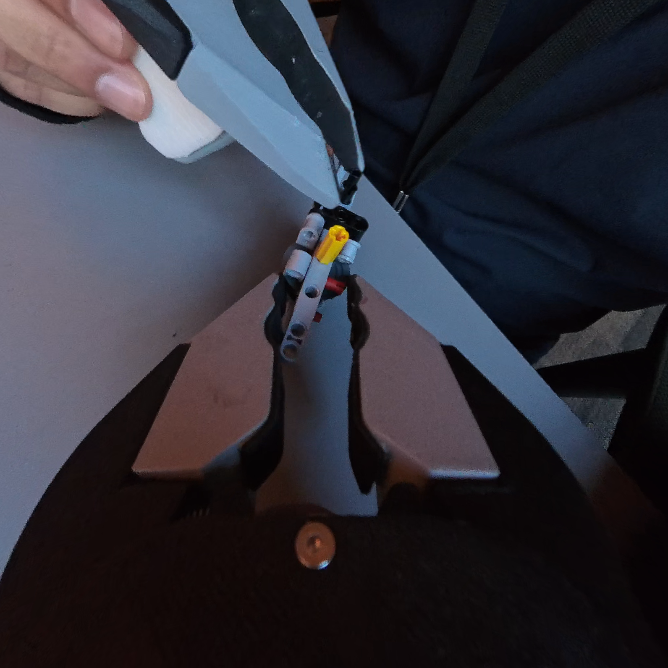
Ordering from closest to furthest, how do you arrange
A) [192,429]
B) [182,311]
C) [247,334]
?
[192,429] < [247,334] < [182,311]

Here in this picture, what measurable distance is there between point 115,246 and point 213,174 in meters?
0.072

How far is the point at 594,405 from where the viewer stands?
1.114m

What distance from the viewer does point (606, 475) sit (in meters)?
0.205

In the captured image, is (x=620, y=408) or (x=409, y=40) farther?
(x=620, y=408)

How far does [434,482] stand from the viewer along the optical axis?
0.217ft

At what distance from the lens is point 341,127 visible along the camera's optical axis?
128 mm

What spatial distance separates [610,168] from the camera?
0.173 meters

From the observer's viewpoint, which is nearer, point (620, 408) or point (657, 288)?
point (657, 288)

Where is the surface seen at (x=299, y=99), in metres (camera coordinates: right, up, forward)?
(-0.014, 0.092, 0.125)

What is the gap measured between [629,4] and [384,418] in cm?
19.8

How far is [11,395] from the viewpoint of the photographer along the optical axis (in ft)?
0.426

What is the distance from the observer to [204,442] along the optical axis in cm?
6.9

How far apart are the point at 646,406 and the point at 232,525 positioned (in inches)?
11.87

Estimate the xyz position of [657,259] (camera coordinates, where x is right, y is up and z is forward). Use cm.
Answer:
(17.6, 4.2, 19.2)

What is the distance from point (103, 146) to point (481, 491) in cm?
23.5

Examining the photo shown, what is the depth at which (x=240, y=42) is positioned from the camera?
0.090 metres

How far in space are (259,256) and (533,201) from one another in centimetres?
17.3

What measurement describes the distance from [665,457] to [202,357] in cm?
29.4

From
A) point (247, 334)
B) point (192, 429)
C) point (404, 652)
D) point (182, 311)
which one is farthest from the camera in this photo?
point (182, 311)

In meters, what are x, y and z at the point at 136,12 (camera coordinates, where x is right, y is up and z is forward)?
(-0.048, 0.078, 0.074)

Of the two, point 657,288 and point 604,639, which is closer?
point 604,639

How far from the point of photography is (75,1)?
3.22 inches
